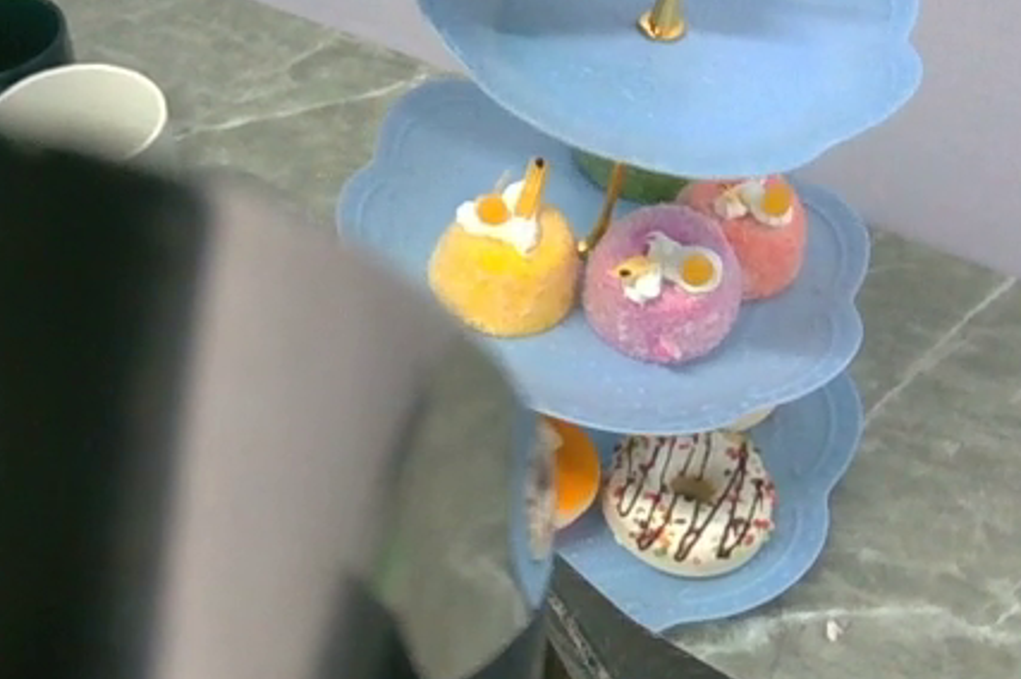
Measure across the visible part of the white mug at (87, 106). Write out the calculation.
Actual size ≈ 8.0 cm
Edges: (6, 90), (165, 123)
Apparent size = √((165 − 6)² + (123 − 90)²) = 162 px
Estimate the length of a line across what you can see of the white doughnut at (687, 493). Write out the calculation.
Actual size ≈ 7.0 cm
Edges: (603, 505), (773, 505)
Apparent size = 773 − 603 = 170 px
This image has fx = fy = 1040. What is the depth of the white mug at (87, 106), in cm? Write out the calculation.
Depth = focal length × actual size ÷ apparent size = 1040 × 8.0 ÷ 162 = 51.4 cm
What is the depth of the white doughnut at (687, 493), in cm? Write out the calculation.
Depth = focal length × actual size ÷ apparent size = 1040 × 7.0 ÷ 170 = 42.8 cm
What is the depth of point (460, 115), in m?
0.431
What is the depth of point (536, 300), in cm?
37.0
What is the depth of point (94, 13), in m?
0.710
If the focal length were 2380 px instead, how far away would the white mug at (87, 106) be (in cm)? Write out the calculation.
Depth = focal length × actual size ÷ apparent size = 2380 × 8.0 ÷ 162 = 117.5 cm
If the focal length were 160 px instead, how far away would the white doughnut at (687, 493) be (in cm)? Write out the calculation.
Depth = focal length × actual size ÷ apparent size = 160 × 7.0 ÷ 170 = 6.6 cm
